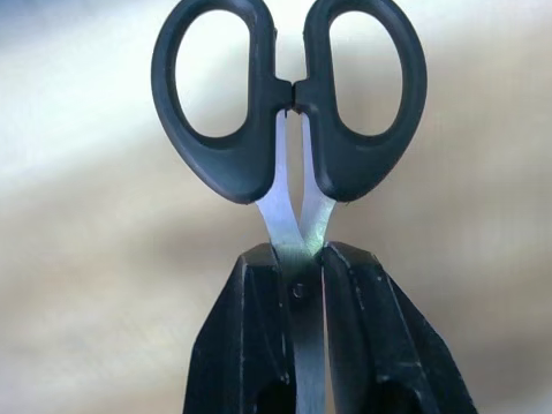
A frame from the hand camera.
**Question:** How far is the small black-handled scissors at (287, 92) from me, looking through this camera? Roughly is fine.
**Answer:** Approximately 9 centimeters.

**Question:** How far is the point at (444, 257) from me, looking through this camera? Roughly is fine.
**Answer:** 14 centimeters, roughly.

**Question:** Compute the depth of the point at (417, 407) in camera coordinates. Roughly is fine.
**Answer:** It's 6 centimeters away.

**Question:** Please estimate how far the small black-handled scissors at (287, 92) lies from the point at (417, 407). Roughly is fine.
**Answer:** About 6 centimeters apart.

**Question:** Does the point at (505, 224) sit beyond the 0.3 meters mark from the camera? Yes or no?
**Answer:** No.

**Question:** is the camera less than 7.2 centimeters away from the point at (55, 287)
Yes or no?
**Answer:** No.

